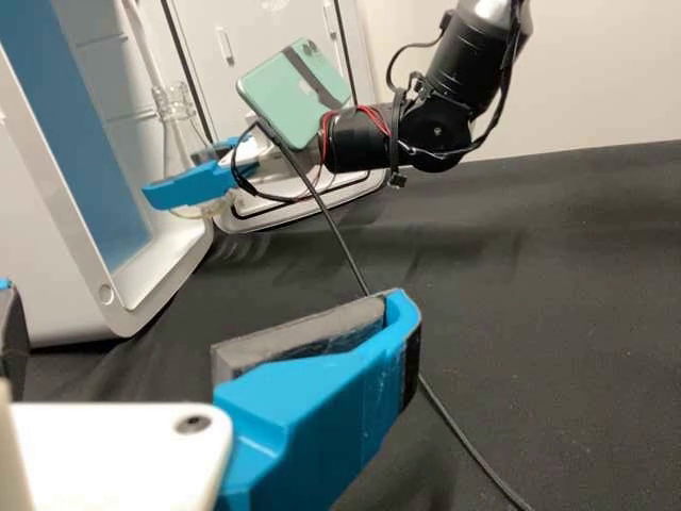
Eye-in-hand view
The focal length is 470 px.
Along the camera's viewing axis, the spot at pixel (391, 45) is 73 centimeters out.
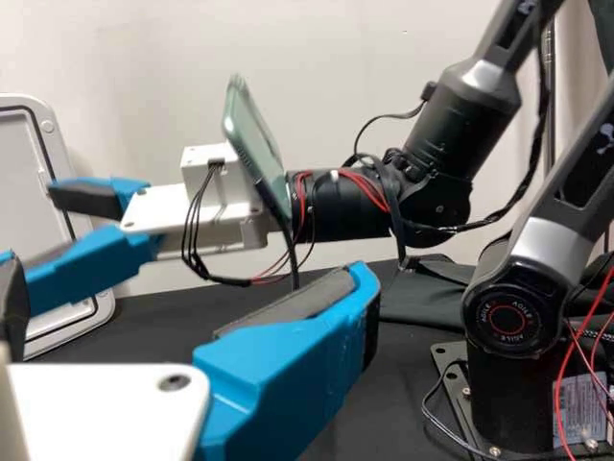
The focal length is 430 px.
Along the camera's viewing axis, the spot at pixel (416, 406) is 42 centimeters out.
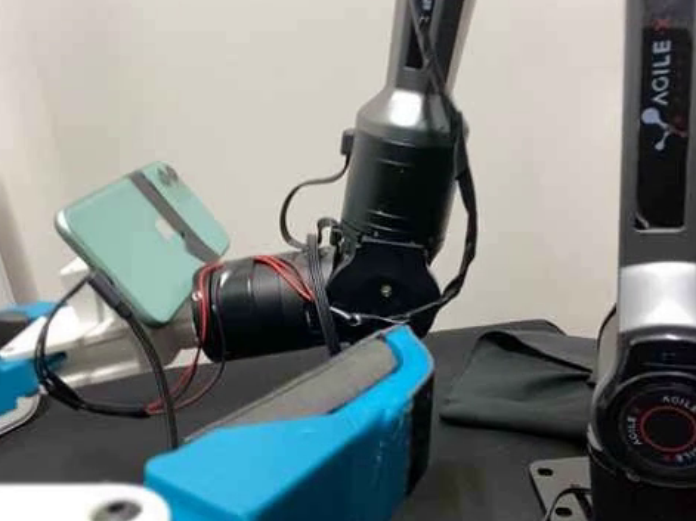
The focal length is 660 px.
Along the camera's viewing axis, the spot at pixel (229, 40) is 72 centimeters out.
